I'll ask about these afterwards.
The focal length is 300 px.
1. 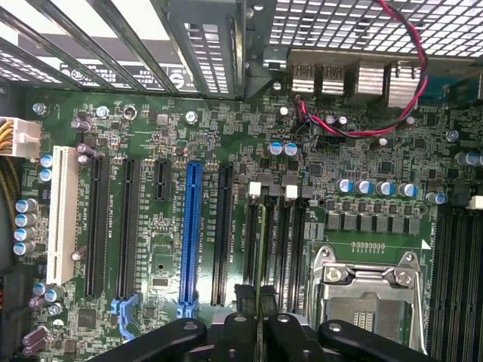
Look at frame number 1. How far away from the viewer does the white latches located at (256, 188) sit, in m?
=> Looking through the camera, the white latches located at (256, 188) are about 0.18 metres away.
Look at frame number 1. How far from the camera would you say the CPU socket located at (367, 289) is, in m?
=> Seen from the camera, the CPU socket located at (367, 289) lies at a depth of 0.19 metres.
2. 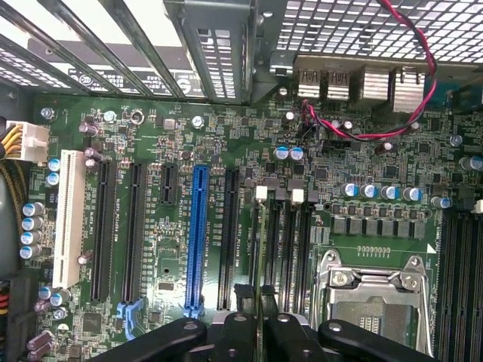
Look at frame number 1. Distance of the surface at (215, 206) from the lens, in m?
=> The surface at (215, 206) appears at a camera distance of 0.19 metres.
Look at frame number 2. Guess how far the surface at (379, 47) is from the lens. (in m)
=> The photo places the surface at (379, 47) at a depth of 0.15 metres.
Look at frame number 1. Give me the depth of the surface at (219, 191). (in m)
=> The surface at (219, 191) has a depth from the camera of 0.19 metres.
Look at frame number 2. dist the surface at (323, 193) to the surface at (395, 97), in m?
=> The distance from the surface at (323, 193) to the surface at (395, 97) is 0.07 metres.
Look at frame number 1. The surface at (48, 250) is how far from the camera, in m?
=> The z-distance from the camera to the surface at (48, 250) is 0.18 metres.
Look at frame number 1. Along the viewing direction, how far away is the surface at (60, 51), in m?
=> Measured from the camera, the surface at (60, 51) is 0.13 metres away.
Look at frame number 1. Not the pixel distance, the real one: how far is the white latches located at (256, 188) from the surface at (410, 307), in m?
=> Going straight from the white latches located at (256, 188) to the surface at (410, 307) covers 0.13 metres.
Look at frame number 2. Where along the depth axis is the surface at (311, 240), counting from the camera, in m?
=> From the lens, the surface at (311, 240) is about 0.19 metres away.
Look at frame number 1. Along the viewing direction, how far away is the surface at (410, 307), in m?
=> The z-distance from the camera to the surface at (410, 307) is 0.19 metres.
